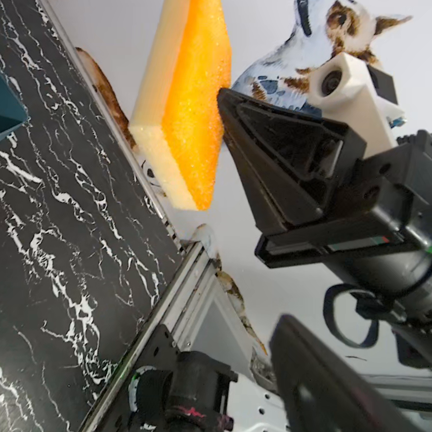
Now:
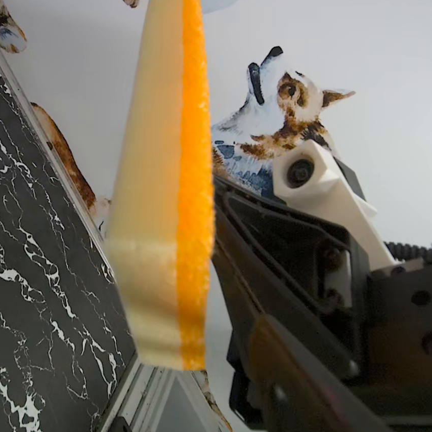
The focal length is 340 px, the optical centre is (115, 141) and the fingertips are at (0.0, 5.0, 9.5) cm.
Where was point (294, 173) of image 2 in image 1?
[327, 84]
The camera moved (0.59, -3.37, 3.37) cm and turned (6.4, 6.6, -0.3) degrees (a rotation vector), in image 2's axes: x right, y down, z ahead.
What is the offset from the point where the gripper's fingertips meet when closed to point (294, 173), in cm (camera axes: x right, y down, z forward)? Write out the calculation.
Match in image 1: (327, 84)
Lens distortion: small, but non-square pixels can throw off triangulation
Estimated depth ≈ 21.8 cm
Right of the camera = (x − centre x) × depth ÷ focal length = (294 − 115) × 21.8 ÷ 340 = 11.5 cm
Down from the camera = (y − centre y) × depth ÷ focal length = (173 − 141) × 21.8 ÷ 340 = 2.1 cm
Offset = (right, down, depth) − fingertips = (11.5, 2.1, 21.8) − (0.0, 5.0, 9.5) = (11.5, -2.9, 12.3) cm
Between the fingers? no
